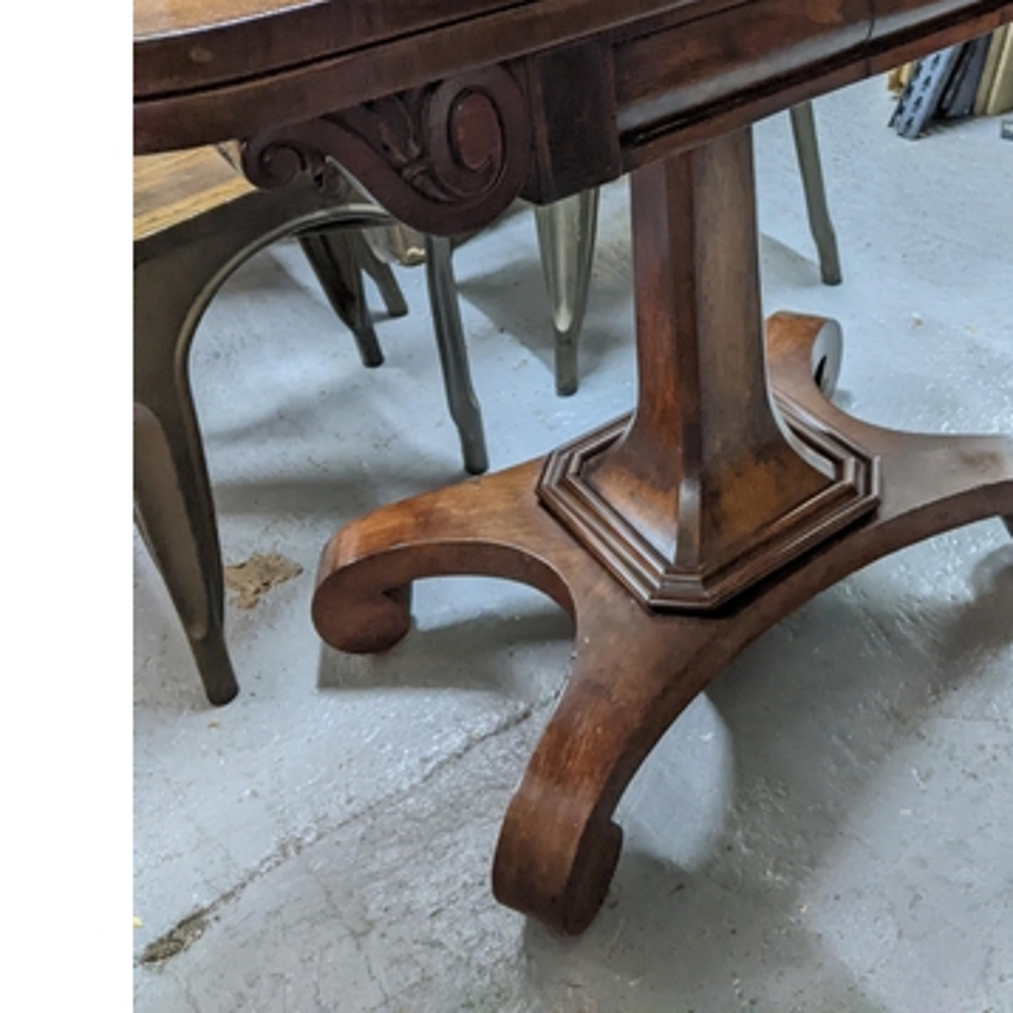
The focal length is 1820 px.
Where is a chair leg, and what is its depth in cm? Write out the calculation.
Position in the image: (179, 465)
Opposite edges: (151, 267), (213, 703)
Apparent size = sqrt((213 - 151)^2 + (703 - 267)^2) = 440 px
Physical size ≈ 39.3 cm
Depth = focal length * physical size / apparent size = 1820 * 39.3 / 440 = 162.6 cm
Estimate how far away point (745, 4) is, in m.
1.225
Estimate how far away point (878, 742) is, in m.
1.647
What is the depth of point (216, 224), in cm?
162.0
